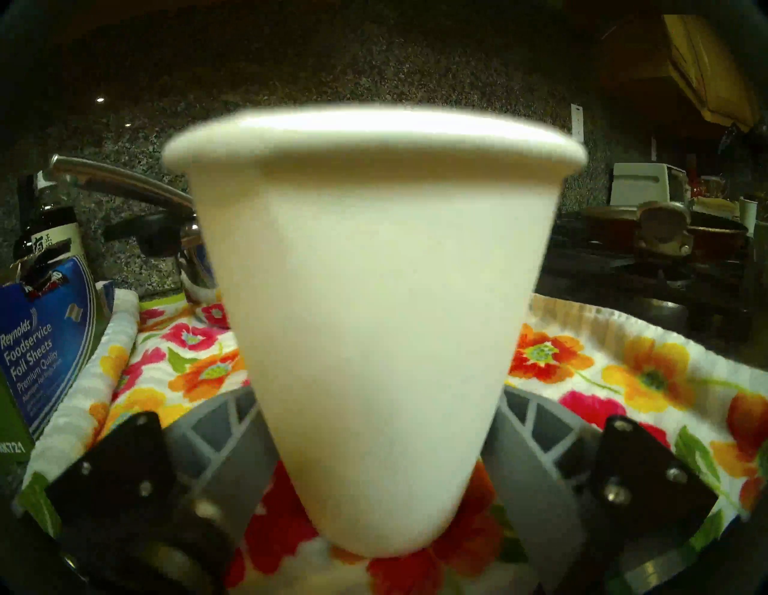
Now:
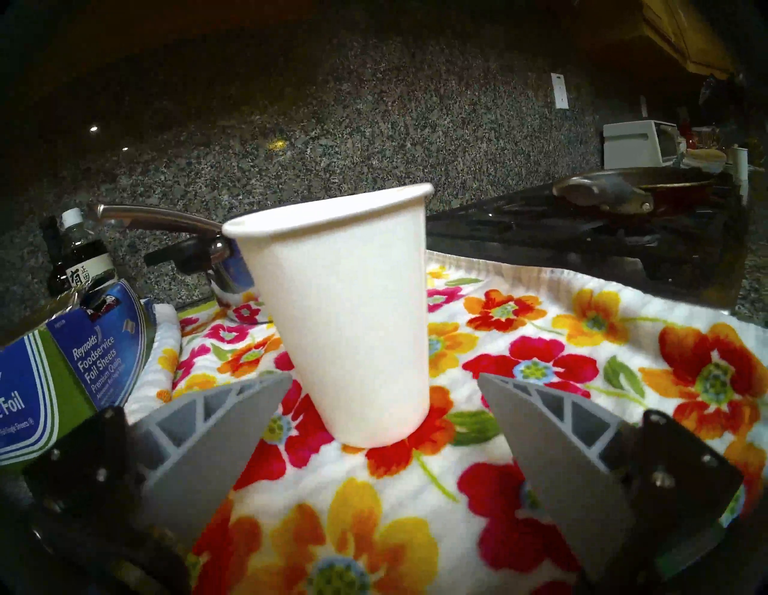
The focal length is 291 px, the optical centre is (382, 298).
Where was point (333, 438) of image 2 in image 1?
[316, 532]
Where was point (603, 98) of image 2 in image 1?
[616, 136]
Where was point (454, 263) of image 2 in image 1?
hidden
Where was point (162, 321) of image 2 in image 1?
[120, 310]
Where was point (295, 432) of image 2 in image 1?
[262, 510]
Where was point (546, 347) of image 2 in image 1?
[602, 408]
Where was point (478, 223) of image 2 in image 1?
hidden
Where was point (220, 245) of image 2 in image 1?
[195, 227]
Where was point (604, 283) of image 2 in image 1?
[663, 333]
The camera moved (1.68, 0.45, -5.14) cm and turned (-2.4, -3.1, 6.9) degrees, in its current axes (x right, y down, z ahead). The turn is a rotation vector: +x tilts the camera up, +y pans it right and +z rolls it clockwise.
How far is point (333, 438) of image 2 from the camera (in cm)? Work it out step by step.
Same point in image 1: (316, 532)
Lens distortion: too large to triangulate
Estimated depth: about 14.0 cm
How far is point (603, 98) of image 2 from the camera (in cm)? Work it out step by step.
Same point in image 1: (616, 136)
Lens distortion: too large to triangulate
Estimated depth: about 90.1 cm
